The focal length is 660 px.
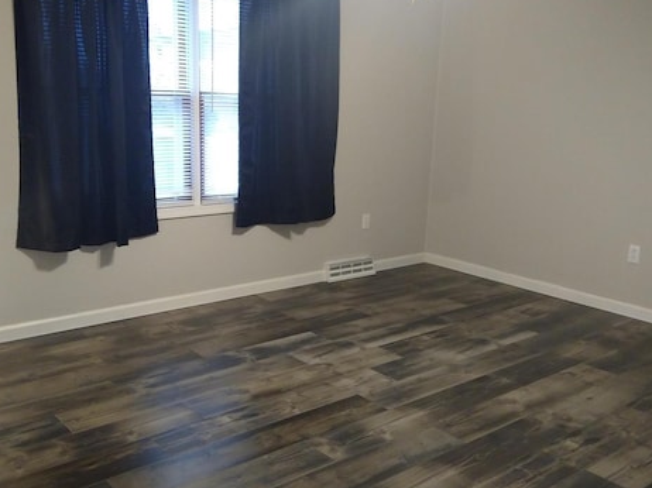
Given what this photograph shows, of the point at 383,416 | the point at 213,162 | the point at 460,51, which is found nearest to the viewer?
the point at 383,416

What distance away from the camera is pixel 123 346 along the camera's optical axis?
143 inches

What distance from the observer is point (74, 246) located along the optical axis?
3.65m

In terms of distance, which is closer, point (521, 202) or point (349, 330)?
point (349, 330)

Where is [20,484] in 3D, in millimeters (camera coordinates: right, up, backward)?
(-1105, -870, -2355)

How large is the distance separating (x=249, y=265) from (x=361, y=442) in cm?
208

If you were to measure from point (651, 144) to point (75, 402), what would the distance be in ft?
12.3

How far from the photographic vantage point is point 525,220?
5033mm

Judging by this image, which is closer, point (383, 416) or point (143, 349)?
point (383, 416)

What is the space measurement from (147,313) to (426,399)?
1.89m

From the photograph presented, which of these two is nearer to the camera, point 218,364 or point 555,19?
point 218,364

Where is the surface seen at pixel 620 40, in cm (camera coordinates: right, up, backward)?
(192, 133, -435)

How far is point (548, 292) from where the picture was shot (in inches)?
194

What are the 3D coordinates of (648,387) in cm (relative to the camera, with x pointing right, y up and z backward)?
(166, -74, -342)

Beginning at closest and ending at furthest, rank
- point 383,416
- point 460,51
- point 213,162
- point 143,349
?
point 383,416 < point 143,349 < point 213,162 < point 460,51

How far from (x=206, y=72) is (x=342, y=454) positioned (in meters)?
2.57

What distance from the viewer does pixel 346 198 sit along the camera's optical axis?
5.03 meters

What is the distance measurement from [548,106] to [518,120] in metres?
0.25

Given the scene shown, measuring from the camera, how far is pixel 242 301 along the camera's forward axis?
4483 millimetres

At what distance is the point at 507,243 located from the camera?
5.17m

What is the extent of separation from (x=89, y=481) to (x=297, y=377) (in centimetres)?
120

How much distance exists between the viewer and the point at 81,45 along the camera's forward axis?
349cm

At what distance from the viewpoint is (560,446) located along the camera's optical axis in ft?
9.20
